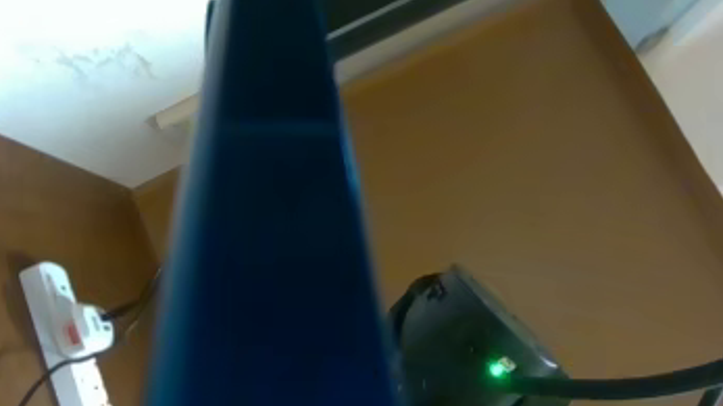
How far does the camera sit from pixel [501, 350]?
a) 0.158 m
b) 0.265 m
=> b
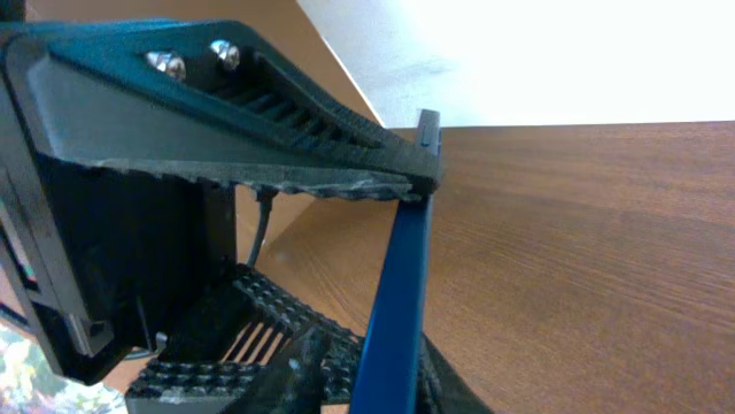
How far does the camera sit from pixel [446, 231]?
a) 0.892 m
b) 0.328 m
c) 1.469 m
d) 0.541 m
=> d
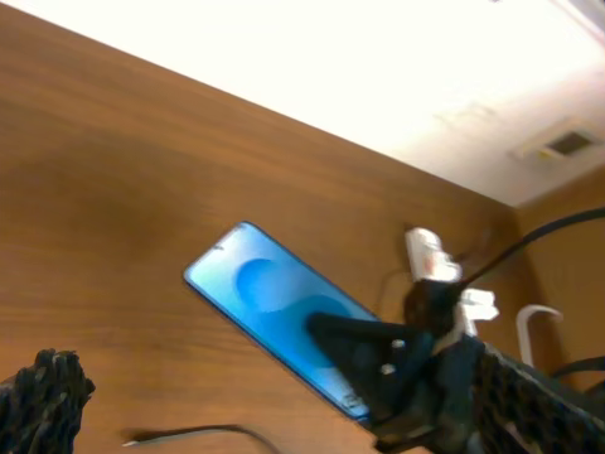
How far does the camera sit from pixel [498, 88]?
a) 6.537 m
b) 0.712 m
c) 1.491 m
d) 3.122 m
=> b
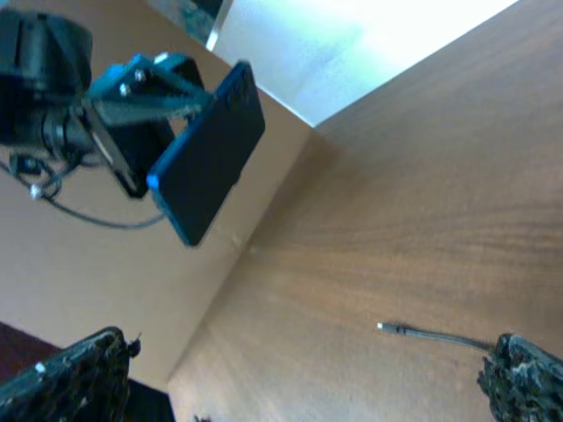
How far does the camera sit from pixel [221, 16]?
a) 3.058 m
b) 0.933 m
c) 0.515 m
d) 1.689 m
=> b
